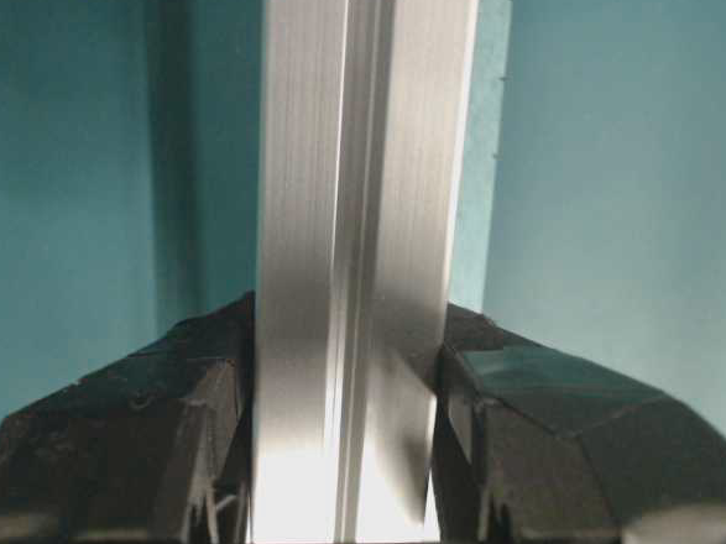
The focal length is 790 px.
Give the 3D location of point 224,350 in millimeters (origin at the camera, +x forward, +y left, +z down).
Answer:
(111, 20, 11)

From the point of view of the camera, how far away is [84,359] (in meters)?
0.19

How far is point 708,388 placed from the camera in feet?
0.65

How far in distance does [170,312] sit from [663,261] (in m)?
0.12

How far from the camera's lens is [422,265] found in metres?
0.12

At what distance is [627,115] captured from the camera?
182 mm

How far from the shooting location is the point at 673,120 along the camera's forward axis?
0.597ft

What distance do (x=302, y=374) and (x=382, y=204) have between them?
29mm

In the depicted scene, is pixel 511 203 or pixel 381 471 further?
pixel 511 203

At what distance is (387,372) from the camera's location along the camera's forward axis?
0.397 feet

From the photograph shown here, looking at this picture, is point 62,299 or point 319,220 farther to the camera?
point 62,299

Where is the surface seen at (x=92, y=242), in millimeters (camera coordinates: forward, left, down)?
(180, 62, -7)

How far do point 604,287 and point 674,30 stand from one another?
0.200 ft

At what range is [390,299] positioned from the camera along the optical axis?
11.8cm

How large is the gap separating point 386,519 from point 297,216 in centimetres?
5.1

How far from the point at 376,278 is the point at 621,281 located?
96mm

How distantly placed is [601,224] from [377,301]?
0.09 meters

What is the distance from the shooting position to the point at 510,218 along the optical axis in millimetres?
189

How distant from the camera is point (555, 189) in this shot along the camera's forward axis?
18.6cm

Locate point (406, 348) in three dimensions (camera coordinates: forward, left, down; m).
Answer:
(0.120, -0.007, 0.012)

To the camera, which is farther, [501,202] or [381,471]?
[501,202]
